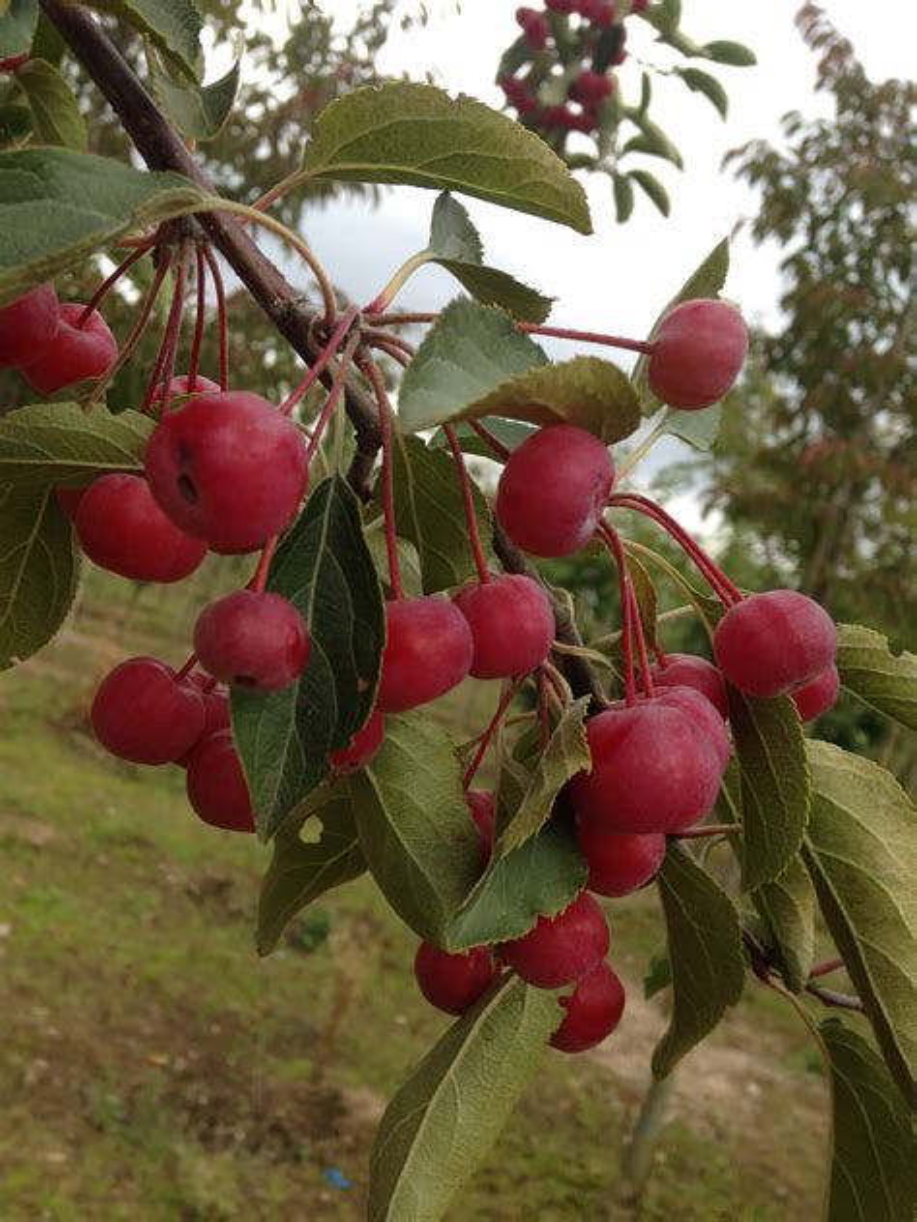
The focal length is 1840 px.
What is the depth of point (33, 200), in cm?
27.7
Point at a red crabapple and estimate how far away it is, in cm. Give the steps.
Pixel: (229, 470)
Opposite edges: (167, 416), (289, 523)
Size in pixels = sqrt((289 - 167)**2 + (523 - 416)**2) = 162 px
Actual size ~ 2.4 cm
Depth = focal length * actual size / size in pixels = 1840 * 2.4 / 162 = 27.3 cm
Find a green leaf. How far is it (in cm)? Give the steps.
Pixel: (333, 658)
Opposite edges: (267, 836), (349, 488)
Size in pixels = sqrt((349 - 267)**2 + (836 - 488)**2) = 358 px
Actual size ~ 5.8 cm
Depth = focal length * actual size / size in pixels = 1840 * 5.8 / 358 = 29.8 cm
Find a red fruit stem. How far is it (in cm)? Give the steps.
Pixel: (385, 470)
Opposite edges: (372, 360), (399, 600)
Size in pixels = sqrt((399 - 372)**2 + (600 - 360)**2) = 242 px
Actual size ~ 4.3 cm
Depth = focal length * actual size / size in pixels = 1840 * 4.3 / 242 = 32.7 cm
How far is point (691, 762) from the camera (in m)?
0.319
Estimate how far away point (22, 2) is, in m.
0.366
